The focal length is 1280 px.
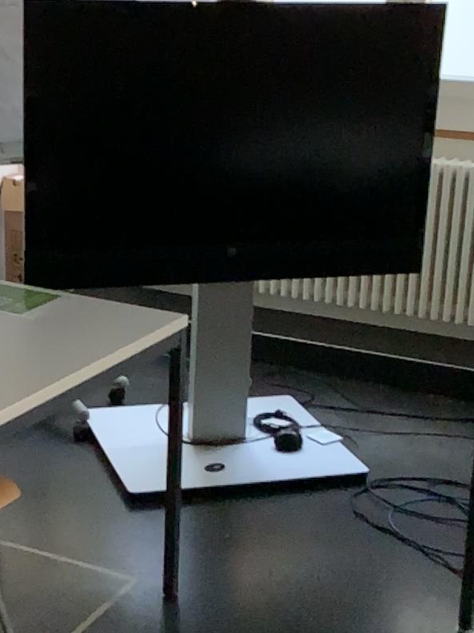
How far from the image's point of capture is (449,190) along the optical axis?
4.75 m

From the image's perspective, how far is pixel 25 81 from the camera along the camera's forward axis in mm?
3734

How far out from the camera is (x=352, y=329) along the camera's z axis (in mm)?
4874

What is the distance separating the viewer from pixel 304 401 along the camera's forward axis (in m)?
4.55

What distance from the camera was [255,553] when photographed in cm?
346
